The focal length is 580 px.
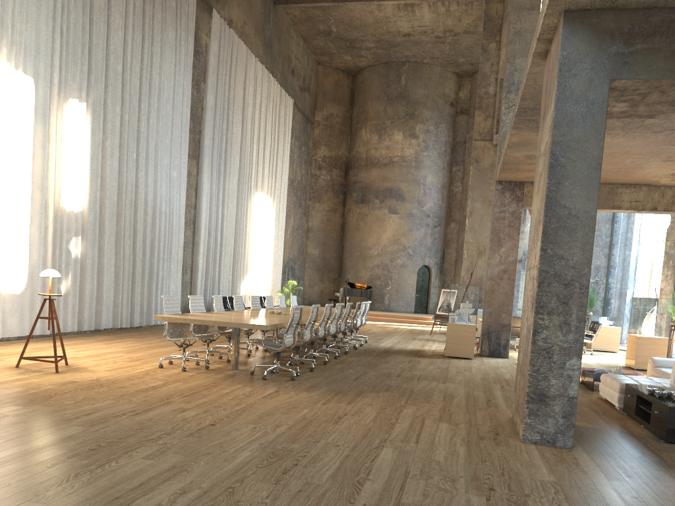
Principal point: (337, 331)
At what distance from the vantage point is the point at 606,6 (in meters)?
4.94

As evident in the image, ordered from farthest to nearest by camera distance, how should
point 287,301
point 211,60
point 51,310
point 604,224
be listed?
point 287,301 > point 604,224 > point 211,60 > point 51,310

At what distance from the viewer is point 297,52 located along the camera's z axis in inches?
939

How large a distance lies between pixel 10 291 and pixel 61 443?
6.43 meters

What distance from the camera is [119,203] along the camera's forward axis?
1240 centimetres

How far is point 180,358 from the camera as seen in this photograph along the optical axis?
8.31 m

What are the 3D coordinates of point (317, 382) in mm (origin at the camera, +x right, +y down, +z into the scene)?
(-273, 696, 7875)

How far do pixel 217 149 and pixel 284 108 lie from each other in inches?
264

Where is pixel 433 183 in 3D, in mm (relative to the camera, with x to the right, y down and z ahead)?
(4413, -6804, 26653)

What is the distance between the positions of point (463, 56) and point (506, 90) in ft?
46.7

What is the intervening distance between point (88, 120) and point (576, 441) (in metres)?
10.4

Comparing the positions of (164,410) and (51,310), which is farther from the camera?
(51,310)

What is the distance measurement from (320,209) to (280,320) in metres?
20.0

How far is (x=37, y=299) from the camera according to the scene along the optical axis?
10251 mm

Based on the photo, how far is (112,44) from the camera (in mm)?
11643

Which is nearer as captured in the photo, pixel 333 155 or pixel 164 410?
pixel 164 410

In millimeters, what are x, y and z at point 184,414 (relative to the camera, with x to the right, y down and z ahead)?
(-1464, 791, 5532)

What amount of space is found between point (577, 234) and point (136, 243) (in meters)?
10.5

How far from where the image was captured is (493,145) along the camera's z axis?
19.2m

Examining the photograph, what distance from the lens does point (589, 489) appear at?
4.12 m

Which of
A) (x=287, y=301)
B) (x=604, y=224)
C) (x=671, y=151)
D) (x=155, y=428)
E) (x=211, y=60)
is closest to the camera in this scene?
(x=155, y=428)

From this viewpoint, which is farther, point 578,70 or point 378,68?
point 378,68

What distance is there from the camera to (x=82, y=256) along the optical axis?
37.4 feet
